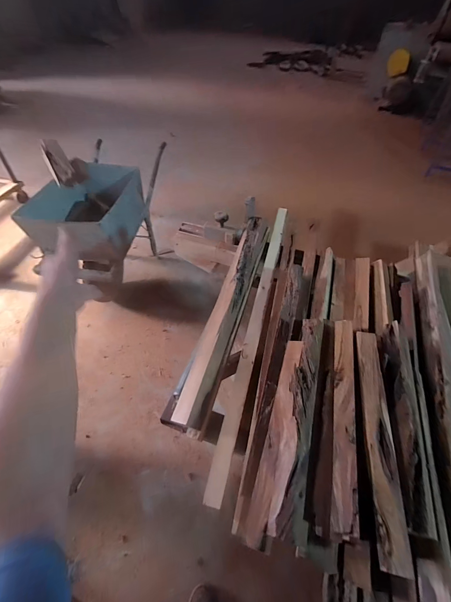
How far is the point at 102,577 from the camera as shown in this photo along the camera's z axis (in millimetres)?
1011

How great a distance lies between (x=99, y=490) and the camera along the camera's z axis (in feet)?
3.801

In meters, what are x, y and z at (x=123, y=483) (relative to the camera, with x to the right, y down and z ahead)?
(-0.436, 0.784, 1.199)

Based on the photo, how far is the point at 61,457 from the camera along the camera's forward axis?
28.2 cm

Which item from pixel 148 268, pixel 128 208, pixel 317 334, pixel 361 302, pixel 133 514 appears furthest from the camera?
pixel 148 268

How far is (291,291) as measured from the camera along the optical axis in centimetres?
71.2

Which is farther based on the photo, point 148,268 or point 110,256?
point 148,268

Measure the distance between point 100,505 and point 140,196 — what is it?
156.2 centimetres

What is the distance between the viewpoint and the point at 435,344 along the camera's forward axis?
62.6cm

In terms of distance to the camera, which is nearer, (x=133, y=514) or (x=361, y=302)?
(x=361, y=302)

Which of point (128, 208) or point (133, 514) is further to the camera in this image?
point (128, 208)

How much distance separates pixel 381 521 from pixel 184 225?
0.879 metres

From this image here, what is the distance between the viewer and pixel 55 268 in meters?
1.416

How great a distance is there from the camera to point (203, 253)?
0.926m

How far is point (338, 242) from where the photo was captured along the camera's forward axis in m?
2.208

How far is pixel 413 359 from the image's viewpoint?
0.605 metres

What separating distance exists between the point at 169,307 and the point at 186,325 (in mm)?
198

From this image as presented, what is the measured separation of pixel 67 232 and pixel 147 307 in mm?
656

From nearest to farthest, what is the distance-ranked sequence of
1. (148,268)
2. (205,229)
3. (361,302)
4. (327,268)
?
(361,302)
(327,268)
(205,229)
(148,268)

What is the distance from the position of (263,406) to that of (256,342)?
17.7 centimetres

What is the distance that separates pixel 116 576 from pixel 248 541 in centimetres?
99.5

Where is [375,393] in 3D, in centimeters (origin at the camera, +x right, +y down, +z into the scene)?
(26.4, 16.3, 49.1)

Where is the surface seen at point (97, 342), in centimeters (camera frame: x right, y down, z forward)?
(-76.7, 24.7, 167.2)
